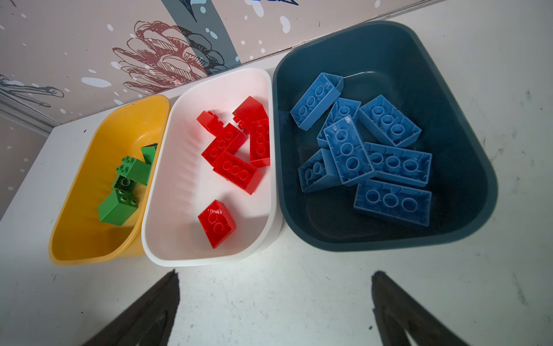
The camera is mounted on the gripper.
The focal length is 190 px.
Question: If the length of the dark teal plastic tub @ x=377, y=53 is found by multiplying the length of the blue oblong lego @ x=323, y=91 by some factor, would a factor bigger than 1 be wrong?
Answer: no

Question: Is the left half of the image free of the part of the white plastic tub @ x=187, y=185?
Answer: no

Question: Which would take less wrapping paper to cover completely, the dark teal plastic tub @ x=377, y=53 or the blue oblong lego @ x=323, y=91?
Answer: the blue oblong lego

